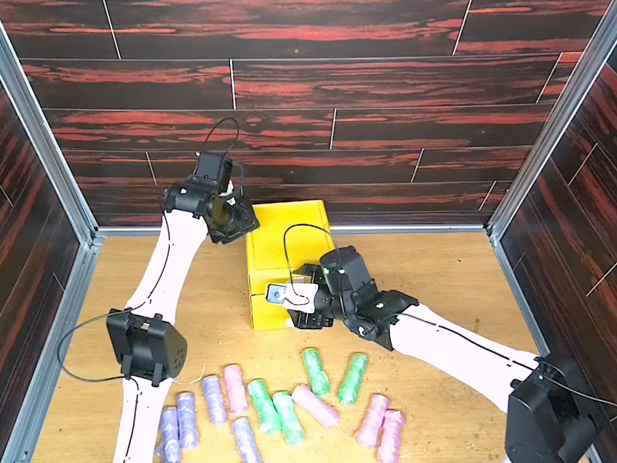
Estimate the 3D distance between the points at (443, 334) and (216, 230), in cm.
44.3
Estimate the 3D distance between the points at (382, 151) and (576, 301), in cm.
54.7
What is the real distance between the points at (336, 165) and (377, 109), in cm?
16.3
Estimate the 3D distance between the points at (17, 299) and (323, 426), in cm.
71.1
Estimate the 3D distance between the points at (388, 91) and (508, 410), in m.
0.71
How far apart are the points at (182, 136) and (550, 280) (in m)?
0.95
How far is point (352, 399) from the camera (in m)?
0.90
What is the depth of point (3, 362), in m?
0.89
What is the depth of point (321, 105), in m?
0.95
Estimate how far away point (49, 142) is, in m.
1.01
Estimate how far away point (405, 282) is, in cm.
112.1
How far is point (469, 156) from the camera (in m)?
1.06
